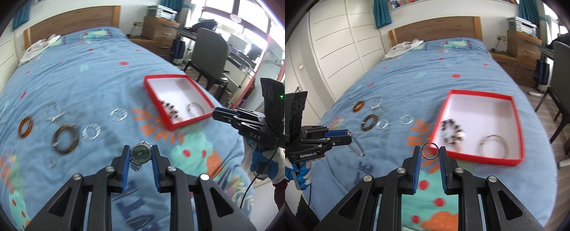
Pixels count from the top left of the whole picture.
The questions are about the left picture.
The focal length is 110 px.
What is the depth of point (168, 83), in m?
0.418
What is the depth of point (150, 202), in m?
0.177
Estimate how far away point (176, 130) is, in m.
0.289
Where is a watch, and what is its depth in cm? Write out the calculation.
Location: (141, 154)
Edges: (132, 146), (146, 162)
Size in pixels = √((146 − 132)² + (162 − 146)²) = 21 px
True size ≈ 2.2 cm
Depth = focal length × true size / size in pixels = 110 × 2.2 / 21 = 11.5 cm
